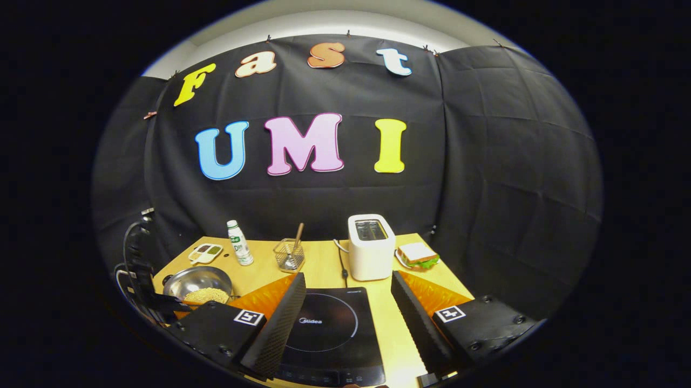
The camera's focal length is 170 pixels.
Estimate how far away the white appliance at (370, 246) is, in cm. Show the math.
Physical size ≈ 12.3 cm
Edge pixels: (349, 247), (395, 246)
Size in pixels = √((395 − 349)² + (247 − 246)²) = 46 px
Distance = focal length × physical size / size in pixels = 170 × 12.3 / 46 = 45.5 cm
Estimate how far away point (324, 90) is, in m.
0.714
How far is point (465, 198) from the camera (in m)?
0.766
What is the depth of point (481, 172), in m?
0.658
